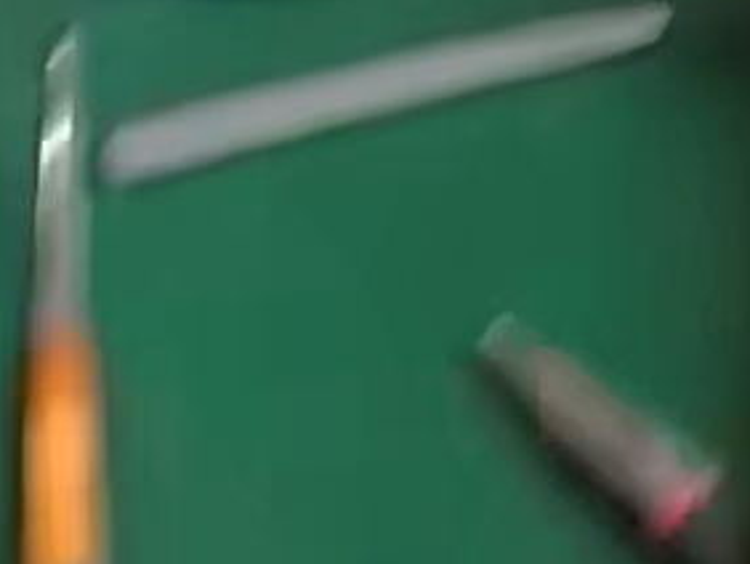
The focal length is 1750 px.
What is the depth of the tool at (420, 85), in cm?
39.1
